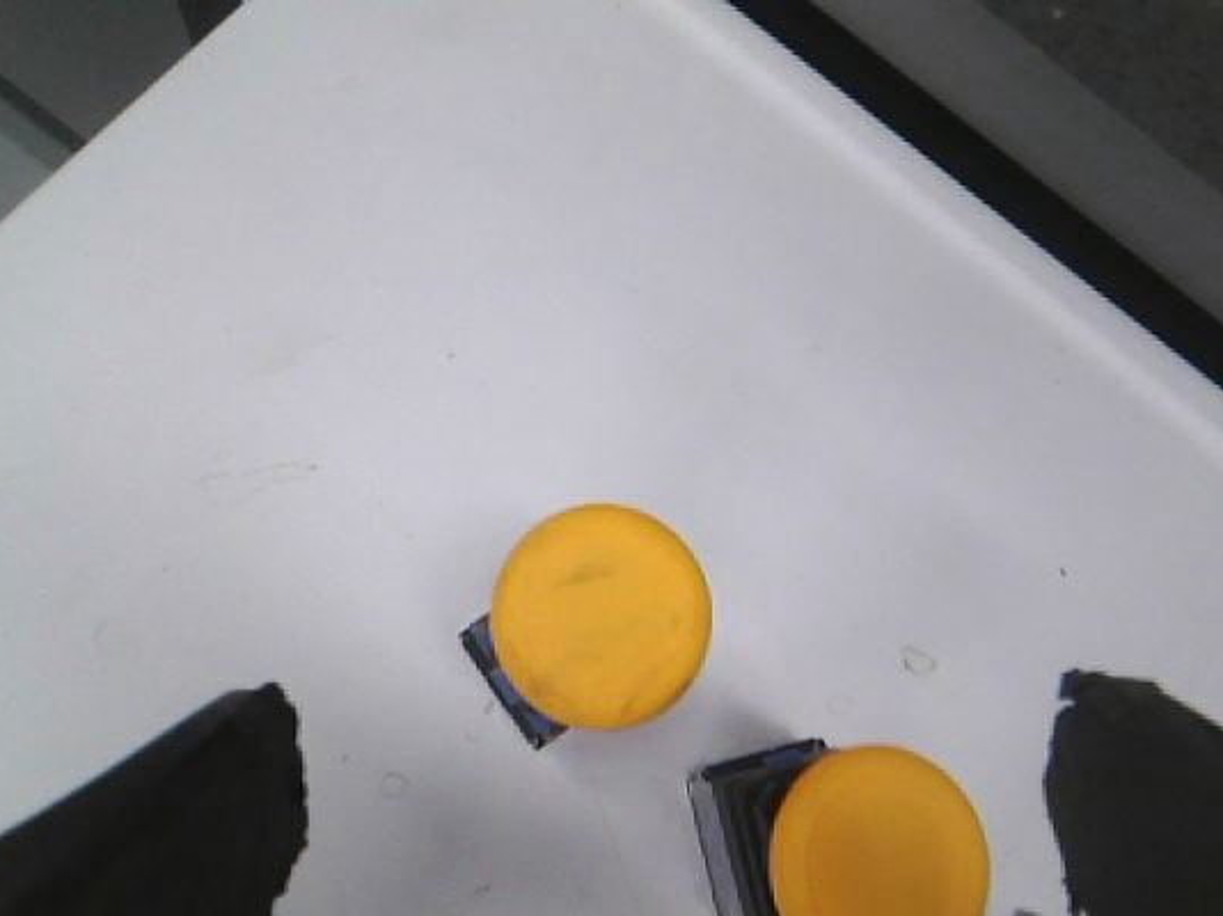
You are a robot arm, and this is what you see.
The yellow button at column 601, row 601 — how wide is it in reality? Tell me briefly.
Just about 0.037 metres.

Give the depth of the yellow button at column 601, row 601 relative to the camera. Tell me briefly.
Around 0.189 metres.

